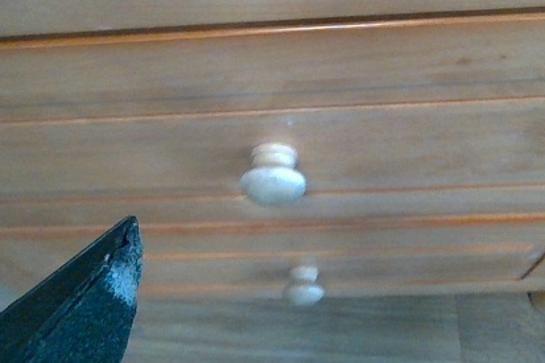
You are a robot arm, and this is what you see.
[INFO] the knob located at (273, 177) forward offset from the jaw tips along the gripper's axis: 7.9 centimetres
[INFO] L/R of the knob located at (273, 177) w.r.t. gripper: Left
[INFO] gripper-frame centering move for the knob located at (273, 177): Left 1.8 centimetres, down 4.7 centimetres
